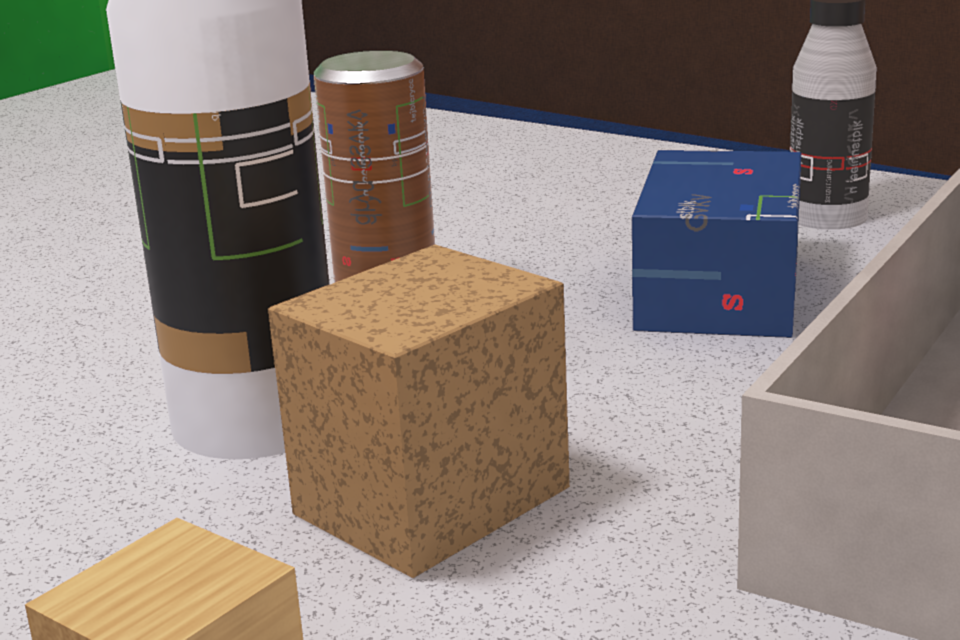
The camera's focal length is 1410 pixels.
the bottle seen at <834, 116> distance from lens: 0.79 m
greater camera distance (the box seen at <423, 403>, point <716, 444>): point <716, 444>
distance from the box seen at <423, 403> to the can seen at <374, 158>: 0.22 m
